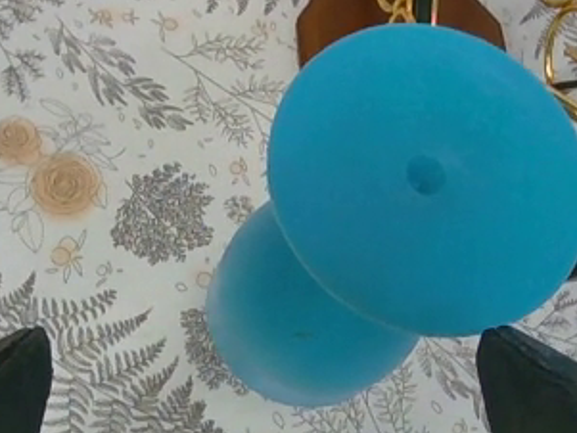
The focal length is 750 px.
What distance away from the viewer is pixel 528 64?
1.685 feet

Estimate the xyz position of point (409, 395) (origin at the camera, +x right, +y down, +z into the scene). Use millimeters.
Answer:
(67, 100, 418)

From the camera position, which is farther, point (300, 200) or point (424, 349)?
point (424, 349)

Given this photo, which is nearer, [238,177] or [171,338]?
[171,338]

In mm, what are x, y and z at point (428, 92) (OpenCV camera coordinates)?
(33, -29, 178)

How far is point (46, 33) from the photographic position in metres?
0.464

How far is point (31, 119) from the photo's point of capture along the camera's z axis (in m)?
0.441

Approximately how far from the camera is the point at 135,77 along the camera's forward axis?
46.3 centimetres

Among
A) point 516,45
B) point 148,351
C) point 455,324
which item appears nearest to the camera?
point 455,324

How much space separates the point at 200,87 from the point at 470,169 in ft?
1.034

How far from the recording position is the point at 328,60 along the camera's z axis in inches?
6.86

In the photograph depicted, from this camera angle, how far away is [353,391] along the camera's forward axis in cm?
27.3

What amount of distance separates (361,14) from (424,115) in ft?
1.091

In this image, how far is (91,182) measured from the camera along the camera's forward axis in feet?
1.422

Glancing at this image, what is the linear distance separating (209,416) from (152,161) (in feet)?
0.499

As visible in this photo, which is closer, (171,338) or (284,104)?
(284,104)

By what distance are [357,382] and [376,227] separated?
113 mm

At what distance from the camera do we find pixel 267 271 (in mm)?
245

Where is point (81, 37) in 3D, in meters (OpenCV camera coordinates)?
(-0.129, -0.111, 0.467)

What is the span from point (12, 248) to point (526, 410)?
347 millimetres

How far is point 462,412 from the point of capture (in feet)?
1.376

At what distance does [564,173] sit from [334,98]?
5.6cm

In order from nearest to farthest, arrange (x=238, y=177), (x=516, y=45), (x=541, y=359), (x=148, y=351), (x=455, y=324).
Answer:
(x=541, y=359)
(x=455, y=324)
(x=148, y=351)
(x=238, y=177)
(x=516, y=45)
